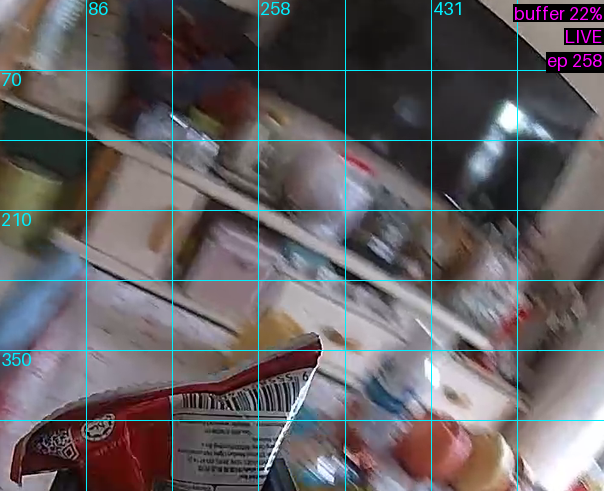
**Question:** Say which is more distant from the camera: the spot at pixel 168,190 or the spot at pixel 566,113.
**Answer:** the spot at pixel 566,113

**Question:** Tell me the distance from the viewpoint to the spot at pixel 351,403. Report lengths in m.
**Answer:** 0.51 meters

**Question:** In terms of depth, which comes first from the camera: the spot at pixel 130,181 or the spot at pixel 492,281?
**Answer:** the spot at pixel 130,181

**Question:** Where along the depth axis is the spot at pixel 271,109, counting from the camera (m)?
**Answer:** 1.65 meters

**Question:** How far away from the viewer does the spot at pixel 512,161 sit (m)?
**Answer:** 1.86 meters

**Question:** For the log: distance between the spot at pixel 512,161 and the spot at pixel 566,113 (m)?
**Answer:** 0.33 meters

